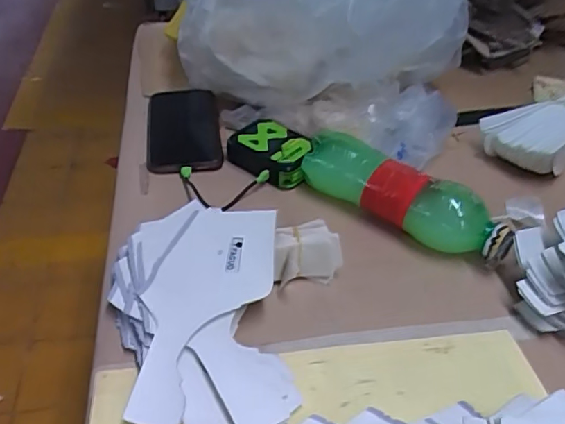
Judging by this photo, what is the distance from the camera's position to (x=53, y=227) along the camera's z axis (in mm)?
1541

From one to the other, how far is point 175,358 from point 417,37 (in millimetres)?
383

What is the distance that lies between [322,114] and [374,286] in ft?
0.74

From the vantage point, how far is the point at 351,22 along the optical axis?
50.8 cm

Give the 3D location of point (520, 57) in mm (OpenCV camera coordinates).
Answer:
(331, -212, 765)

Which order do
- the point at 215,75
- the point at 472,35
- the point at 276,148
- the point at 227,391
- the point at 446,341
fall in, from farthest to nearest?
the point at 472,35 > the point at 215,75 > the point at 276,148 > the point at 446,341 > the point at 227,391

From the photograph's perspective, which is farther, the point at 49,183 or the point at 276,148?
the point at 49,183

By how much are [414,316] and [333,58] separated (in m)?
0.29

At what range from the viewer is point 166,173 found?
0.55 meters

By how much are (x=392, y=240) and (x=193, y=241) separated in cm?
18.2

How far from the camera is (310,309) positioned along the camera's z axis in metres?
0.43

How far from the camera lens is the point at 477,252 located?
0.46 metres

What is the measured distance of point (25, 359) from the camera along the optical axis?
1188 mm

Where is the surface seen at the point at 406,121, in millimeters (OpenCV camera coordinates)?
(126, -91, 554)

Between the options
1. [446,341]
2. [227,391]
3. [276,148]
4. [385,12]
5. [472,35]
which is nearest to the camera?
[227,391]

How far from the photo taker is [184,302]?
0.40 metres

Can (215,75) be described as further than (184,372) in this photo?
Yes

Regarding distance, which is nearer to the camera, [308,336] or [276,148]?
[308,336]

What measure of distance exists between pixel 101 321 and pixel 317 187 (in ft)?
0.80

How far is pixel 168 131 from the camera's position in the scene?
2.275 ft

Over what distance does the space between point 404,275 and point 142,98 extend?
40.7 cm

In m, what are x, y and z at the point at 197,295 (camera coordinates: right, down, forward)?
(-0.065, 0.064, 0.401)

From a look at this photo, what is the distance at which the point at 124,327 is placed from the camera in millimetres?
396
